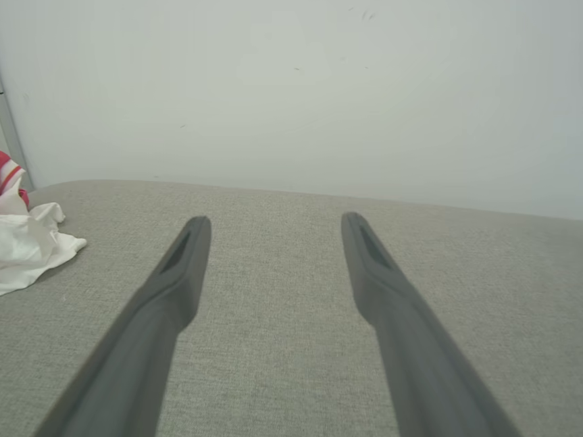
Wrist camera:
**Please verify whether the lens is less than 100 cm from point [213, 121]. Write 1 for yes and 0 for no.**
1

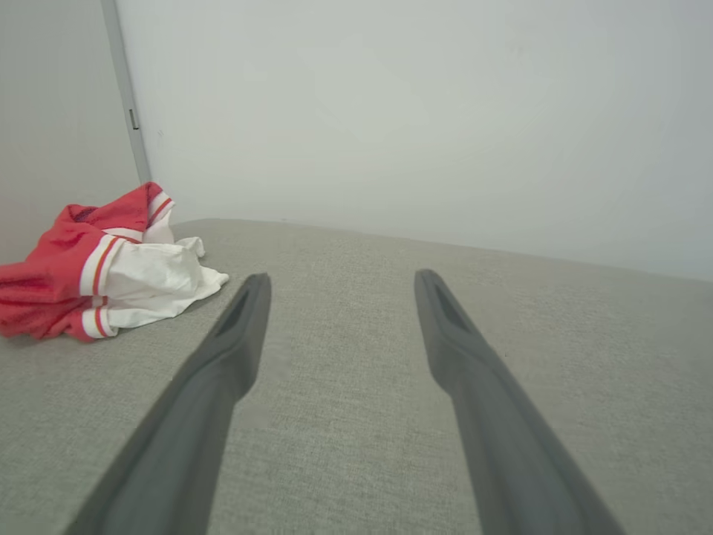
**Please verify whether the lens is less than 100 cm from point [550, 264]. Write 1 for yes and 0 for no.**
1

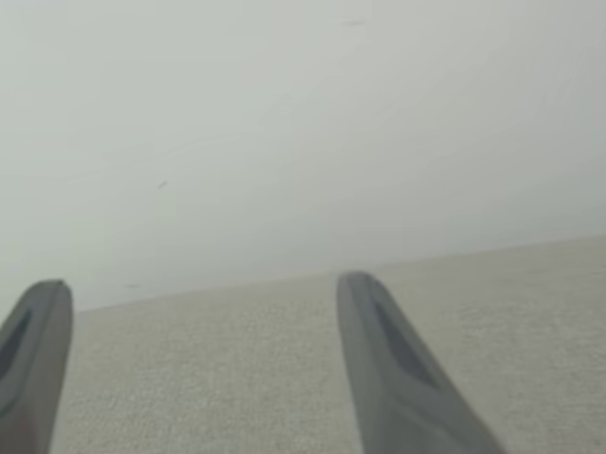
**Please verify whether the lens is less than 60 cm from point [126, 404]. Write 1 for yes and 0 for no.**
1

